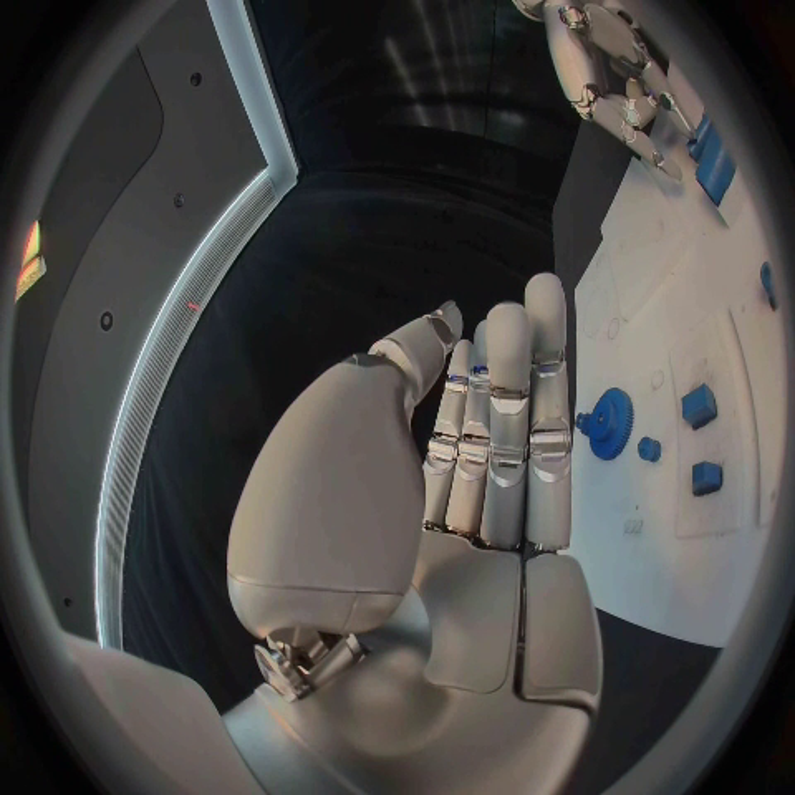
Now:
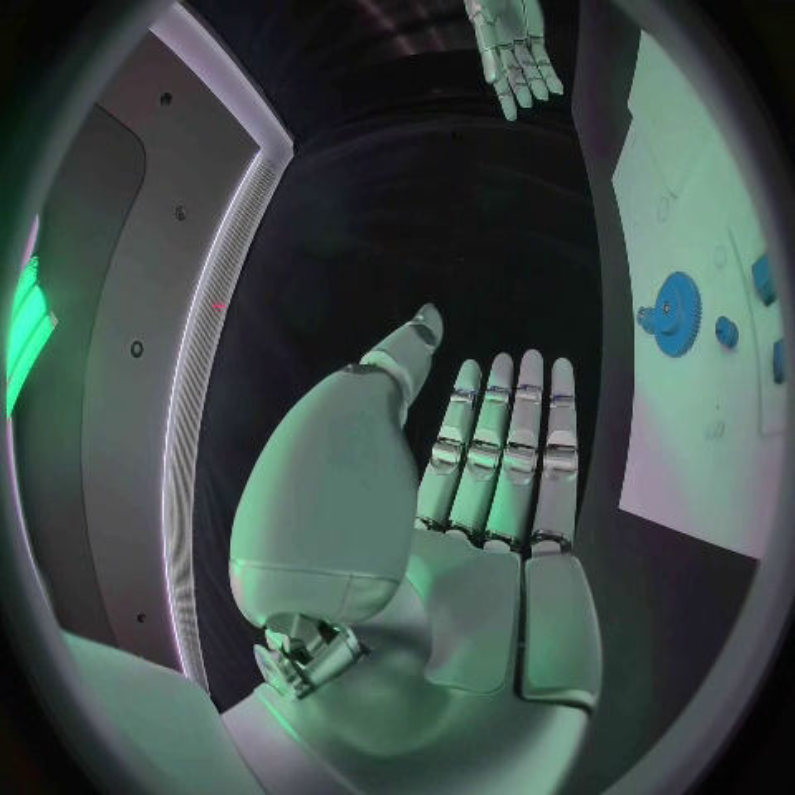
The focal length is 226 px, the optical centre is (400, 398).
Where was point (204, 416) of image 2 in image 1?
[157, 414]
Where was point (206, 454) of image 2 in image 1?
[152, 454]
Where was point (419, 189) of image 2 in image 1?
[403, 254]
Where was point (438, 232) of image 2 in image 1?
[413, 299]
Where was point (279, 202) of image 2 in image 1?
[272, 224]
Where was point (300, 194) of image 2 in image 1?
[293, 224]
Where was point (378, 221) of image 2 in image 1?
[360, 274]
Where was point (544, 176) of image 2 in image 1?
[518, 266]
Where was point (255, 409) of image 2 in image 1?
[211, 423]
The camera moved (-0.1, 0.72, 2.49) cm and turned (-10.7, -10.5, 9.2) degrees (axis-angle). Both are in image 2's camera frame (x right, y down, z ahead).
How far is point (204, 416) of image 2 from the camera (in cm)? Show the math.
In image 1: (157, 414)
Lens distortion: too large to triangulate
Depth ≈ 104.5 cm
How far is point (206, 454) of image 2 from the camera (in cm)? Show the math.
In image 1: (152, 454)
Lens distortion: too large to triangulate
Depth ≈ 98.6 cm
